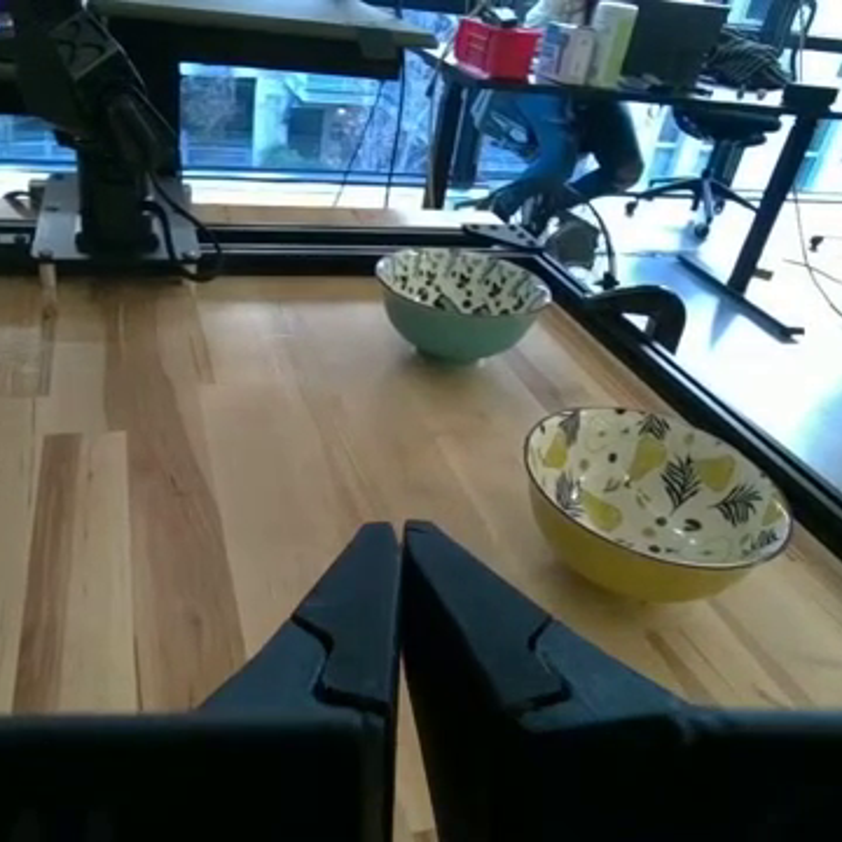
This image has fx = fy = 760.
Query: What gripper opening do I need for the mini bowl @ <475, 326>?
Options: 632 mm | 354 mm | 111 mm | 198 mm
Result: 111 mm
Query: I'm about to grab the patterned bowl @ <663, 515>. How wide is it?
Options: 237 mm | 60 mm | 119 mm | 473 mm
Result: 119 mm
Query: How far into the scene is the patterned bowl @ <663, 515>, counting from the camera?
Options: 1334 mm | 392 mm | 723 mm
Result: 392 mm
